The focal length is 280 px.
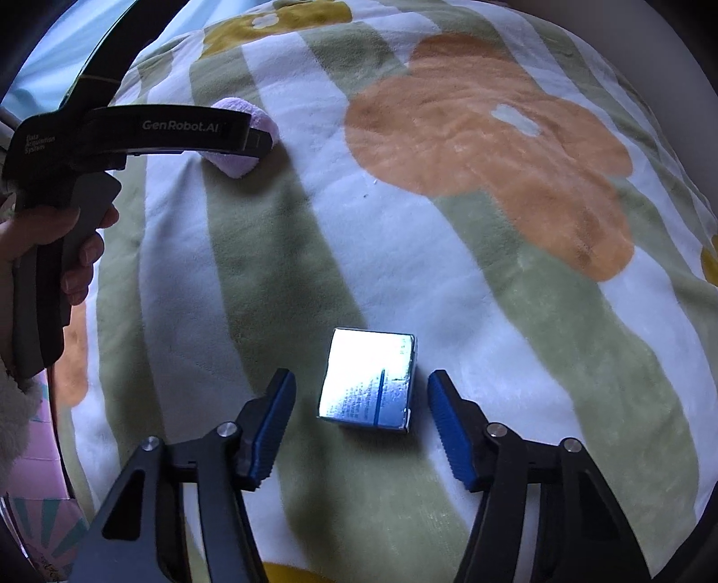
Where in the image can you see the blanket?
[494, 147]

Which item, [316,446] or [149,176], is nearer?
[316,446]

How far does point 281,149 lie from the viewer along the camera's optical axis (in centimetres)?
17.1

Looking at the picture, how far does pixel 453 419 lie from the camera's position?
0.078m

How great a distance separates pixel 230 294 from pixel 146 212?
13.8 cm

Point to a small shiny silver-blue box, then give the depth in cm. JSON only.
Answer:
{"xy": [370, 379], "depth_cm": 10.3}

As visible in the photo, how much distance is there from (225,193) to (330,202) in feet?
0.265

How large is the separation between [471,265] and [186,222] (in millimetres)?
190

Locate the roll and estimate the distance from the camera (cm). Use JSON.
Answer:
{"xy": [234, 165], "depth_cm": 15.8}

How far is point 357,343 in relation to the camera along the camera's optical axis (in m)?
0.108

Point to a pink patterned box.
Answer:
(41, 507)

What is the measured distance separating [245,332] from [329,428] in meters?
0.067

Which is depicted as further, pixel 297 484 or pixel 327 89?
pixel 327 89

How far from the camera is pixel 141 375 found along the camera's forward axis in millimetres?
142

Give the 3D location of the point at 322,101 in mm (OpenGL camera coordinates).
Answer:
(-27, 163, -181)

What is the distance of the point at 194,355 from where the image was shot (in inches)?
5.53

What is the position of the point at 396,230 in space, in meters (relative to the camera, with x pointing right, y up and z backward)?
(0.022, 0.038, -0.144)

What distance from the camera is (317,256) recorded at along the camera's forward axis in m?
0.146

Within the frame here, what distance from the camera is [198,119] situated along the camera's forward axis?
0.085 m

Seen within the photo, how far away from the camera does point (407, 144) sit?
16.3 centimetres
